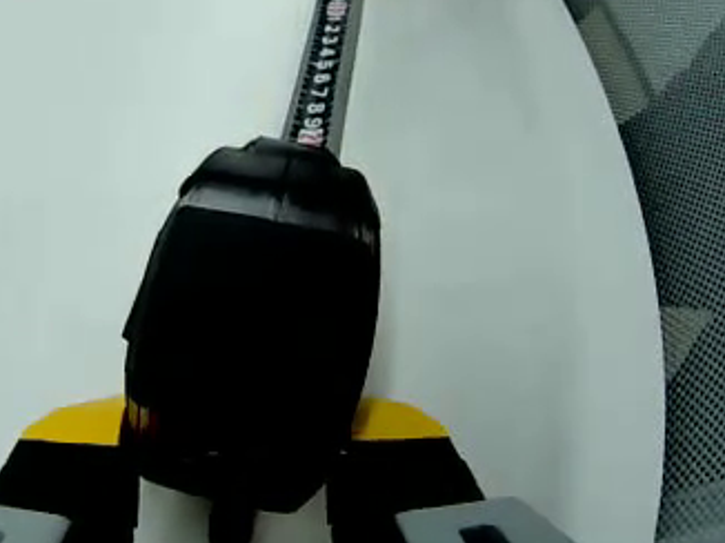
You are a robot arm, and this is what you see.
camera-to-pixel [236, 58] distance (mm):
210
pixel [254, 23] observed depth (mm):
225
pixel [517, 512] camera depth (mm):
72
pixel [408, 290] distance to camera (mm):
175
lens-to-pixel [530, 270] distance (mm):
191
depth of pixel [628, 274] (mm):
203
camera range to pixel [174, 107] (mm):
189
